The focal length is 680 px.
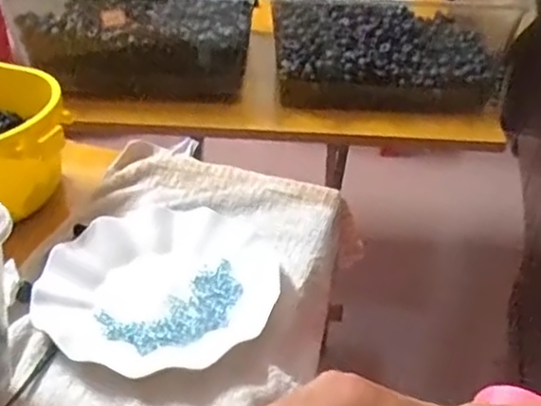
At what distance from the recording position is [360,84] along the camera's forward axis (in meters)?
0.802

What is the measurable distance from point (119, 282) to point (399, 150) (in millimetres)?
465

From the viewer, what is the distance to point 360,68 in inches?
31.15

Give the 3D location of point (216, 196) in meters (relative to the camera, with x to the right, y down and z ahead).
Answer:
(-0.052, -0.006, 0.655)

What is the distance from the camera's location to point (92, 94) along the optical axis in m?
0.823

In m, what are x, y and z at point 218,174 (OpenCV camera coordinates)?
(-0.053, -0.029, 0.691)

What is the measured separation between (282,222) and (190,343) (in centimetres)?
17.7

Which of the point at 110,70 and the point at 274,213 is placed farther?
the point at 110,70

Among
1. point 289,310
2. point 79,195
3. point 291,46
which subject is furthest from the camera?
point 291,46

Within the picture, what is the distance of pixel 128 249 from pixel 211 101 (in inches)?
11.47

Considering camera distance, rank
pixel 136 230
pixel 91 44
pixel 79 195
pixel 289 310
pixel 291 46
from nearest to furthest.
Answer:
pixel 289 310 → pixel 136 230 → pixel 79 195 → pixel 91 44 → pixel 291 46

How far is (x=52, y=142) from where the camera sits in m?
0.589

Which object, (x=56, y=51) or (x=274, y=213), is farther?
(x=56, y=51)

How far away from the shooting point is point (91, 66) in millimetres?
805

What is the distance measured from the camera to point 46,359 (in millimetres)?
493

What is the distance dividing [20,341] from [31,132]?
0.172 meters

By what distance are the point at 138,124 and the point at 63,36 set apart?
131mm

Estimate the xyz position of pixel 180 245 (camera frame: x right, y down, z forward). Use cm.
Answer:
(-7.9, 3.7, 59.4)

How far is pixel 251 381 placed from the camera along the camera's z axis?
482mm

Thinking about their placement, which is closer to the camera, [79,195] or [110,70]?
[79,195]

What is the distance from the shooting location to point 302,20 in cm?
88.1

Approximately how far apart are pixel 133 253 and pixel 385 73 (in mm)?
380

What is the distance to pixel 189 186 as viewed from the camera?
68.4 centimetres
